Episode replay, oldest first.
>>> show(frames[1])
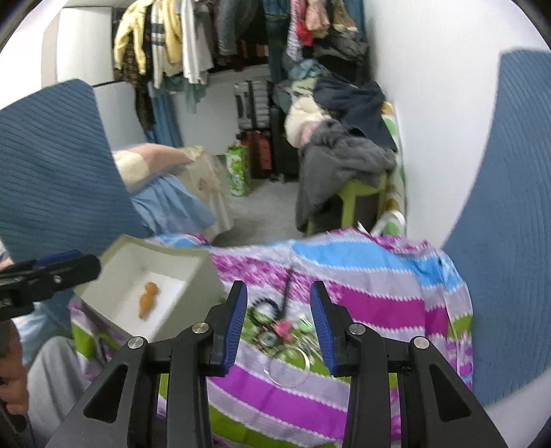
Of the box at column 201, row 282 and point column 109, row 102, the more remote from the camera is point column 109, row 102.
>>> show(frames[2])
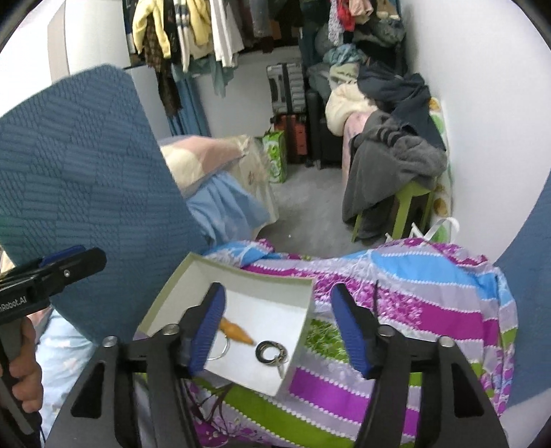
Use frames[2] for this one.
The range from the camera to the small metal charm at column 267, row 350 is 333 millimeters.
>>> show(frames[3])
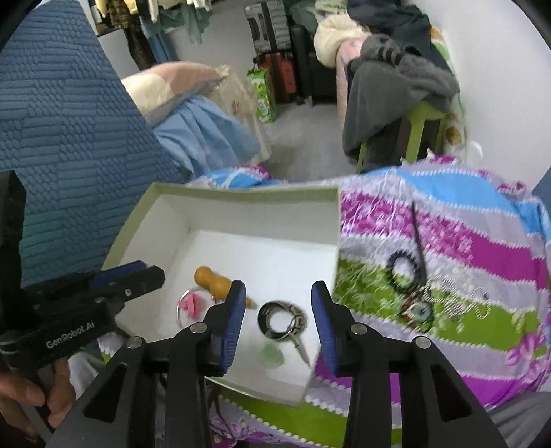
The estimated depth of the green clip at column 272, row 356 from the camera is 210 millimeters.
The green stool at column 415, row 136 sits 547 millimeters from the camera.
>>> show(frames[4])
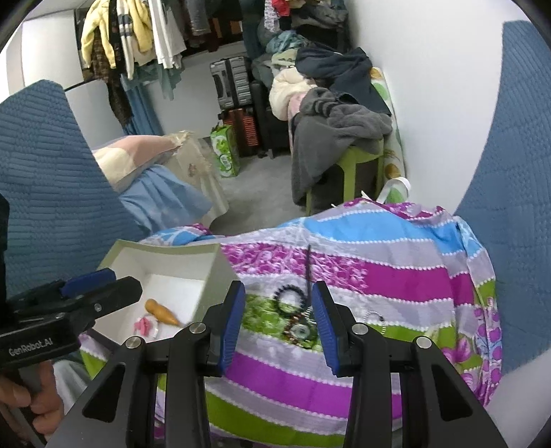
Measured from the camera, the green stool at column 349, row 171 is 705 millimeters away.
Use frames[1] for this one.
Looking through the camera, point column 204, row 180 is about 879 millimeters away.
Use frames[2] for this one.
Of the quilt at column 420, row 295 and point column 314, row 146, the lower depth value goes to the quilt at column 420, row 295.
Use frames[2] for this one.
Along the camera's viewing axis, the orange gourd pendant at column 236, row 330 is 354 millimeters out.
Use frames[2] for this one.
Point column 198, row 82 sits 1982 millimeters from the camera.
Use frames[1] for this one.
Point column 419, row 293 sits 322 millimeters from the camera.
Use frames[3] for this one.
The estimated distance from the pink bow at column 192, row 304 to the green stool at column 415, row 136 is 726 millimeters.
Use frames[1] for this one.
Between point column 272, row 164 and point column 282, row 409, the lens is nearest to point column 282, row 409.
